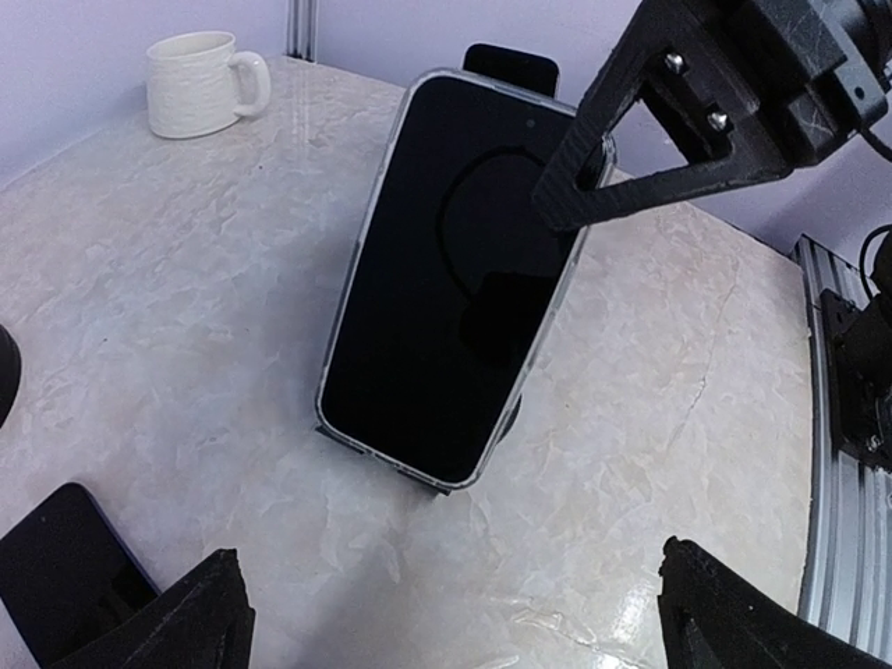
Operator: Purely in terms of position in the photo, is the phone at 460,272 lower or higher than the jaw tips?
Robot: higher
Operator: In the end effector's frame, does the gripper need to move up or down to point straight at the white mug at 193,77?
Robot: up
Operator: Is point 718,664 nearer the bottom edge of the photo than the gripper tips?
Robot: yes
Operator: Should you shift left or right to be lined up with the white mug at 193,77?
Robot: left
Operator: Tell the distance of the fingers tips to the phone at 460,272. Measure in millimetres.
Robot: 112mm
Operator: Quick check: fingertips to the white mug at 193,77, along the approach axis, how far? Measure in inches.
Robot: 14.3in
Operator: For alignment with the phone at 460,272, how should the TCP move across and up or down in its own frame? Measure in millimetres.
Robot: 4mm right, 29mm up
